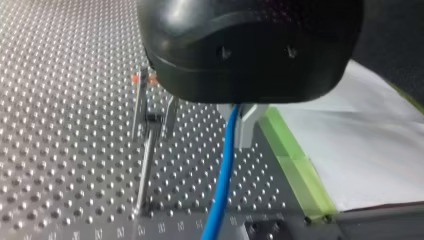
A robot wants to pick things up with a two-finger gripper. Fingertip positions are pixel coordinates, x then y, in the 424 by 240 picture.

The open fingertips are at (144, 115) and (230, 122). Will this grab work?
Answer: No

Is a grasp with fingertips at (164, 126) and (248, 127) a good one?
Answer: No

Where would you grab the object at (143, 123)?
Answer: [[109, 110], [196, 100]]

